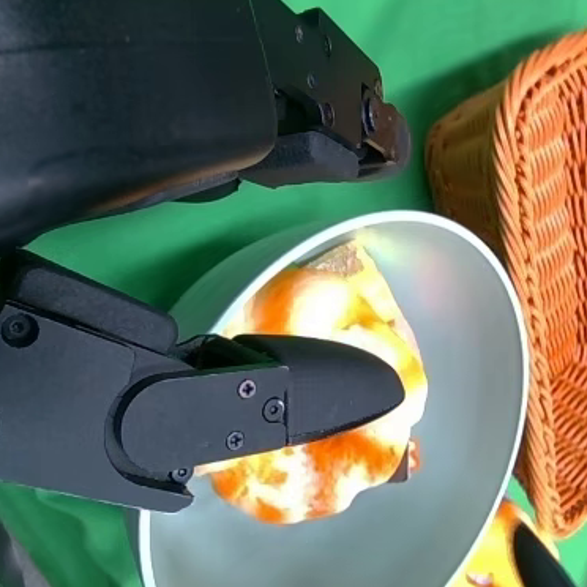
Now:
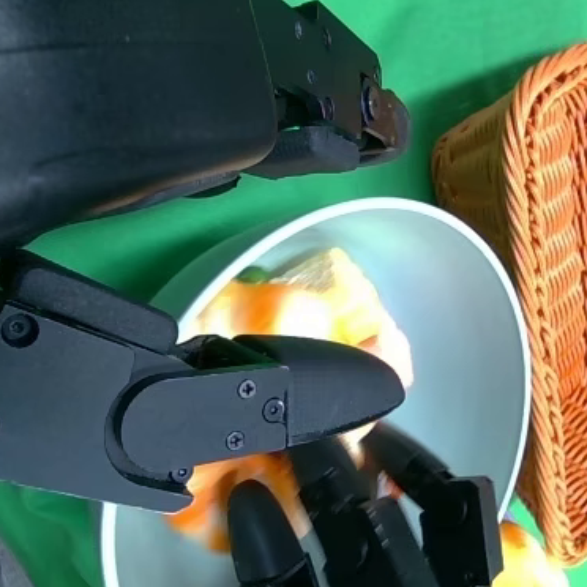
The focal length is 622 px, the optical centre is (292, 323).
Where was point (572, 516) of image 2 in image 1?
[562, 491]
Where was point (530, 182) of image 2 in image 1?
[520, 175]
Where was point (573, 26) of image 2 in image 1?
[567, 7]
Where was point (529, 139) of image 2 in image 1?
[519, 134]
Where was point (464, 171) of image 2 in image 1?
[457, 160]
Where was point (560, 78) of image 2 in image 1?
[551, 71]
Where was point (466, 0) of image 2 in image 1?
out of view
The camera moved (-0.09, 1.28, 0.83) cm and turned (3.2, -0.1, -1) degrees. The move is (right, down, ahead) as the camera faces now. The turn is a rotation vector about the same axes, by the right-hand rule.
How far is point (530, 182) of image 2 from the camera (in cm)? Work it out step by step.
In image 1: (520, 175)
Lens distortion: small
With the camera's turn undone = (520, 175) rotated by (-3.2, 0.1, 1) degrees = (521, 215)
Shift in y = 215 - 182 = 33 px
Pixels from centre = 215 - 323 = -108 px
Depth = (focal length * move down - pixels from centre * move ahead) / shift = (622 * 1.28 - (-108) * 0.83) / 33 = (796.16 - (-89.64)) / 33 = 885.8 / 33 = 26.8 cm
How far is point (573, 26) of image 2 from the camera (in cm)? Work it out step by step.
In image 1: (567, 7)
Lens distortion: too large to triangulate
Estimated depth: about 40.0 cm
